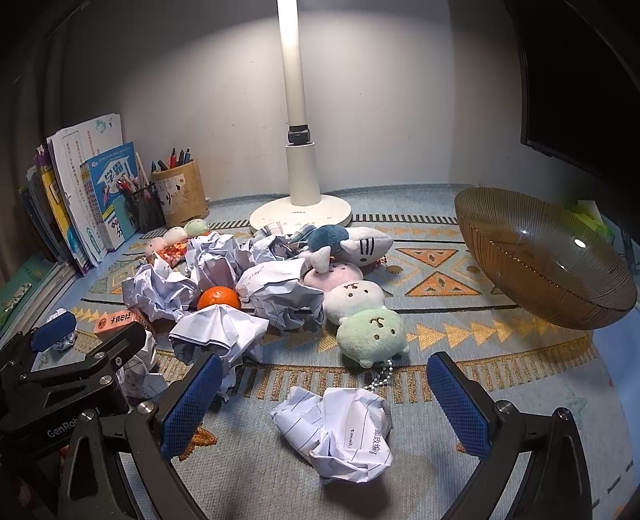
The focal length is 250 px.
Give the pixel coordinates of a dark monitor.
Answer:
(580, 80)

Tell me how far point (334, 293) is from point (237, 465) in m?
0.144

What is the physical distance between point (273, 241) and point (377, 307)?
11.3cm

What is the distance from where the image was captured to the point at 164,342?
19.6cm

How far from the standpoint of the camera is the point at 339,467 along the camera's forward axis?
86 mm

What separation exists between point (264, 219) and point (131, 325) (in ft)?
0.870

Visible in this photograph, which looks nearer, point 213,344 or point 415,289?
point 213,344

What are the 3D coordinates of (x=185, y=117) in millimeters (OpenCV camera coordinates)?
(-274, -333, 356)

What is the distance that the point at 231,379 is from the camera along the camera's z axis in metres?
0.154

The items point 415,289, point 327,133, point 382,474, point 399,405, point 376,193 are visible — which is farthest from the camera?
point 376,193

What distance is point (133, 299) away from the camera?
6.64 inches

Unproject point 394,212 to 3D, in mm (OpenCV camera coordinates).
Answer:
(120, -115, 384)

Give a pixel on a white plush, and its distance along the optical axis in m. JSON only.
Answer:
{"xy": [352, 298], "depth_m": 0.185}

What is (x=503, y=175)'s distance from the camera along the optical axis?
0.366 meters

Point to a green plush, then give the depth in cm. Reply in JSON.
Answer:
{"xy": [372, 332], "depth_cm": 15.9}

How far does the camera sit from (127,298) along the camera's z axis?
0.170m

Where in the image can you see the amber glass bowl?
(552,280)

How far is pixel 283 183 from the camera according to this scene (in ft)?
1.450

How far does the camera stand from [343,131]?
1.220ft

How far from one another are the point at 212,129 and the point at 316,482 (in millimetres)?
535

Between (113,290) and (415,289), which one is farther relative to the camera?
(113,290)
